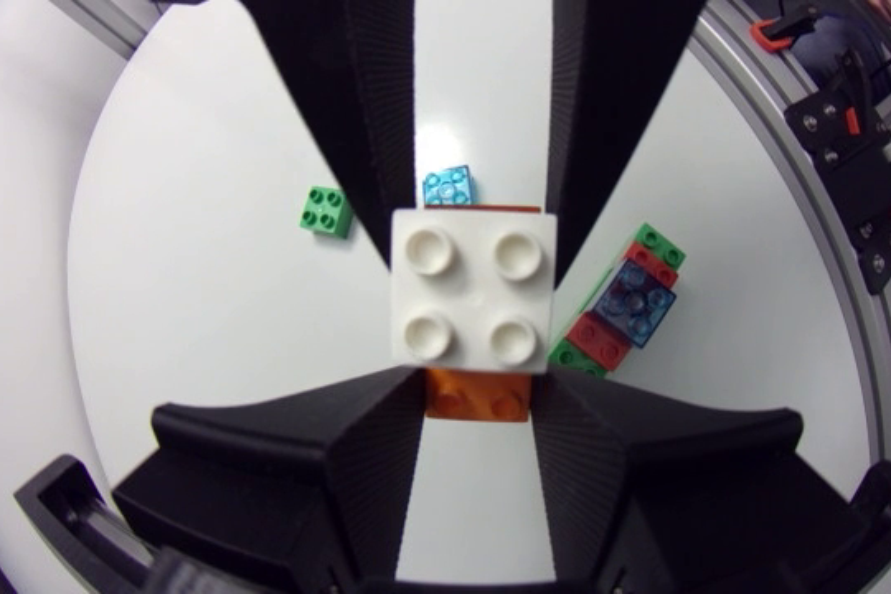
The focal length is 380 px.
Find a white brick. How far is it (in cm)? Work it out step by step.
Pixel: (471, 292)
Edges: (467, 372), (475, 209)
Size in the image = √((475 − 467)² + (372 − 209)²) = 163 px
Real size ≈ 3.2 cm
Distance = focal length × real size ÷ size in the image = 380 × 3.2 ÷ 163 = 7.5 cm
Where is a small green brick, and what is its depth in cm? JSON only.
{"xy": [322, 210], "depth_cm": 24.5}
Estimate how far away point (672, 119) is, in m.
0.239
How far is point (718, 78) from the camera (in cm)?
23.4
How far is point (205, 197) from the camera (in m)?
0.289
